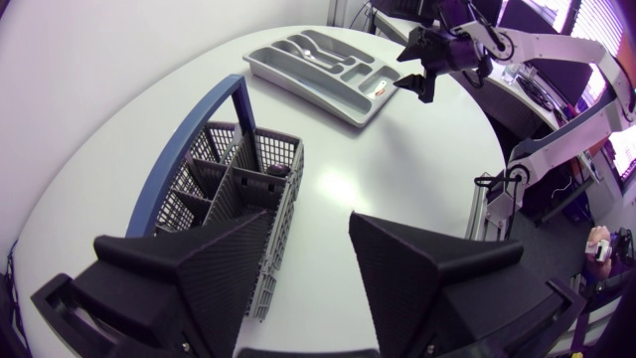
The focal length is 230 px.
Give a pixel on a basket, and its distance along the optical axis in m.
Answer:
[238, 179], 0.271 m

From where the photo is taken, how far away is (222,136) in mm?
312

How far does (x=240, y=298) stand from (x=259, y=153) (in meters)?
0.27

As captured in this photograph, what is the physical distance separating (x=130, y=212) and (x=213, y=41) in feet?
2.06

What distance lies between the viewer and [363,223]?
0.292 feet

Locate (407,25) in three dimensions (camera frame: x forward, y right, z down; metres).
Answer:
(1.007, 0.557, -0.768)

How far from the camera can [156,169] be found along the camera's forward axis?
0.13m

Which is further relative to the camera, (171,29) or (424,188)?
(171,29)

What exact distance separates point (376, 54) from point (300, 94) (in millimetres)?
390

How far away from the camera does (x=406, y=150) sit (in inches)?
17.41

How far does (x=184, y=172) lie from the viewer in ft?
0.87

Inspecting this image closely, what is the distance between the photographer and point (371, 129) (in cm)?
47.1

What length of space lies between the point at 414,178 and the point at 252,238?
1.283ft

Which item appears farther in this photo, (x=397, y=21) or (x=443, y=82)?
(x=397, y=21)

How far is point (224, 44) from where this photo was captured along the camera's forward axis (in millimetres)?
688

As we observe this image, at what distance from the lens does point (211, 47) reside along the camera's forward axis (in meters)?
0.68

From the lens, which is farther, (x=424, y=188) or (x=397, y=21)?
(x=397, y=21)

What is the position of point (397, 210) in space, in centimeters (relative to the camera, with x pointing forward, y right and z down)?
(36.2, 15.2, 8.3)
